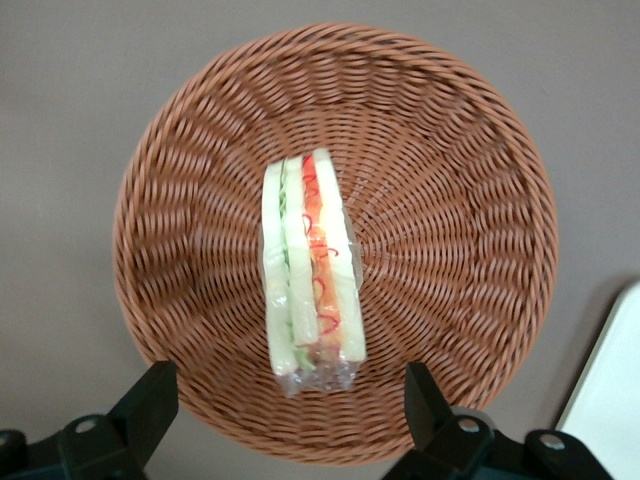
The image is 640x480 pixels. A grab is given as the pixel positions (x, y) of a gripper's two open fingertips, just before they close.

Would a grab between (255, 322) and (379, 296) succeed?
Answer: Yes

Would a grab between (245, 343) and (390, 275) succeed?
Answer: Yes

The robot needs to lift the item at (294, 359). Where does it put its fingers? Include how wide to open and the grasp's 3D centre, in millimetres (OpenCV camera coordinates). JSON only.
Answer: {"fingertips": [[248, 312], [377, 263]], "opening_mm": 76, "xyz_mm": [-6, 23, 213]}

